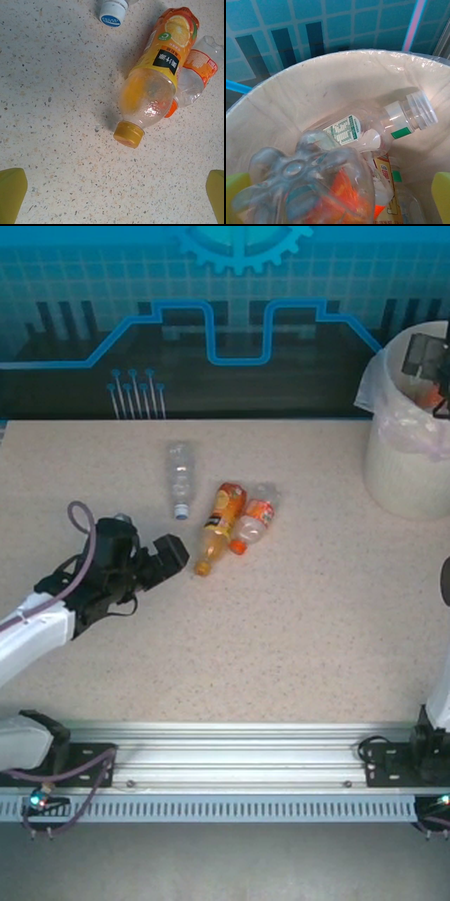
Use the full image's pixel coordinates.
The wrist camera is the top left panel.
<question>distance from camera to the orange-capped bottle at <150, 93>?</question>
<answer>The orange-capped bottle at <150, 93> appears at a camera distance of 19.4 centimetres.</answer>
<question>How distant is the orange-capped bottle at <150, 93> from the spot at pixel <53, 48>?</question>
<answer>The real-world distance between the spot at pixel <53, 48> and the orange-capped bottle at <150, 93> is approximately 11.5 centimetres.</answer>
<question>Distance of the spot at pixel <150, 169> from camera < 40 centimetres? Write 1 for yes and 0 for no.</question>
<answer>1</answer>
